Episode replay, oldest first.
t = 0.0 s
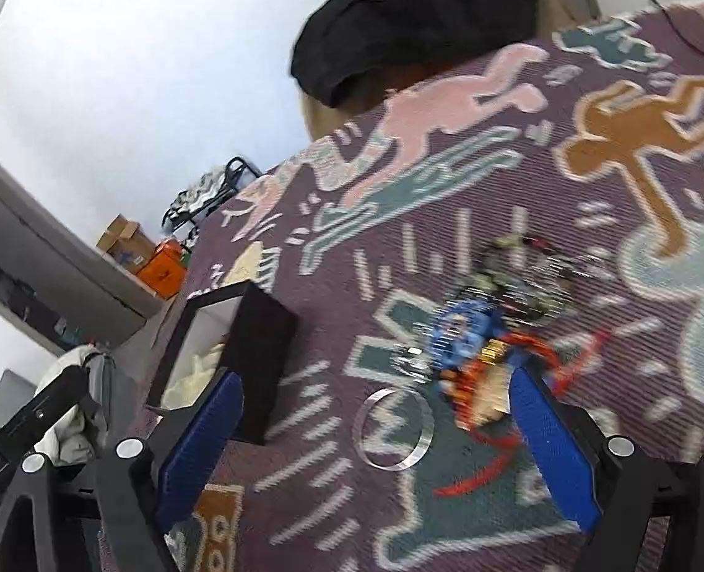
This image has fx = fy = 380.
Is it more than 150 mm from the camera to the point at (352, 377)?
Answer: Yep
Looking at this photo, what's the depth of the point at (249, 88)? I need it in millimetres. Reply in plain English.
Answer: Looking through the camera, the point at (249, 88) is about 1605 mm away.
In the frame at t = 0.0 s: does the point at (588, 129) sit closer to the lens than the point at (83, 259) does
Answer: Yep
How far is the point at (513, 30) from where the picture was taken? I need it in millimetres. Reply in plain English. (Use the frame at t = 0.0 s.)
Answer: Relative to the camera, the point at (513, 30) sits at a depth of 446 mm.
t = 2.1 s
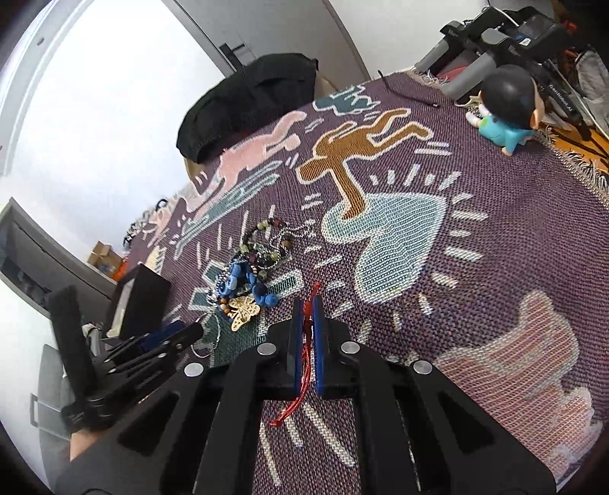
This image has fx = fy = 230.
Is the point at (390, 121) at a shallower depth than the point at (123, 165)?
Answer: Yep
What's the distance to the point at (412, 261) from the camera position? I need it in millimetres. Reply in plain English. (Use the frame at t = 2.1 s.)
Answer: The z-distance from the camera to the point at (412, 261) is 158 mm.
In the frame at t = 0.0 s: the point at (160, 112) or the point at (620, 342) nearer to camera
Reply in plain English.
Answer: Between the point at (160, 112) and the point at (620, 342), the one more in the foreground is the point at (620, 342).
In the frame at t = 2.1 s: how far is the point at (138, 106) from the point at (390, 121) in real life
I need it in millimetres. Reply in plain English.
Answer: The estimated distance from the point at (138, 106) to the point at (390, 121) is 1807 mm.
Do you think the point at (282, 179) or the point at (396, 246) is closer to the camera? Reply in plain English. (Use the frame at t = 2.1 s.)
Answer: Comparing the point at (282, 179) with the point at (396, 246), the nearer to the camera is the point at (396, 246).
